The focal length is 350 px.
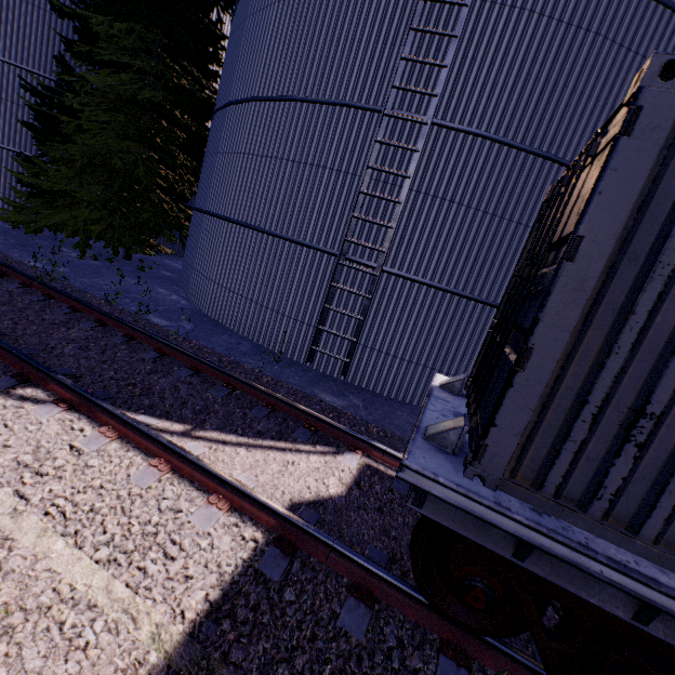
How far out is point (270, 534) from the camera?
3.24 meters

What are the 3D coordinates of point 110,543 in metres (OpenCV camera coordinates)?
(-1.84, 1.67, 2.81)

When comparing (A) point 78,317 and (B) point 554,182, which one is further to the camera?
(B) point 554,182

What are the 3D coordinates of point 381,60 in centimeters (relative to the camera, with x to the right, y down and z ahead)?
(91, -578, 718)

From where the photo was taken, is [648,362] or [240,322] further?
[240,322]

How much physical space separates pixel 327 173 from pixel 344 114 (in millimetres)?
1267

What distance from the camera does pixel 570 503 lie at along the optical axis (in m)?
2.27

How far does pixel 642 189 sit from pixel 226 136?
10587mm

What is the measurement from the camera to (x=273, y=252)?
28.5 ft

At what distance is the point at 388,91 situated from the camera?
6.80m

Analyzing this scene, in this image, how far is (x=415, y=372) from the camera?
812cm

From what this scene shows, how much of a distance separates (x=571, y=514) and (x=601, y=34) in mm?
8785

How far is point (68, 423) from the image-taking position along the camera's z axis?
383cm

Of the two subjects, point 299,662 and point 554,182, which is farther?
point 554,182

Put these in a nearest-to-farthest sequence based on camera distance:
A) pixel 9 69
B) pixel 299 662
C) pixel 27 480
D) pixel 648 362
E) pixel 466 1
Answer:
pixel 648 362, pixel 299 662, pixel 27 480, pixel 466 1, pixel 9 69

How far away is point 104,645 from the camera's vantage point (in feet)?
7.21

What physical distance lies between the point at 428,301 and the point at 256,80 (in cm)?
723

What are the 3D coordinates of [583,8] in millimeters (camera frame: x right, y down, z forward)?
(4574, -6128, 6428)

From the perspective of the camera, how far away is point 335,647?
2.56m

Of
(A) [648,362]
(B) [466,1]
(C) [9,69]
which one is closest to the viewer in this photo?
(A) [648,362]

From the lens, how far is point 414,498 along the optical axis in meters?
2.51

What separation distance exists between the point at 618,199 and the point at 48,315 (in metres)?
8.21

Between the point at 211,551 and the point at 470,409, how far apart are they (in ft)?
8.69
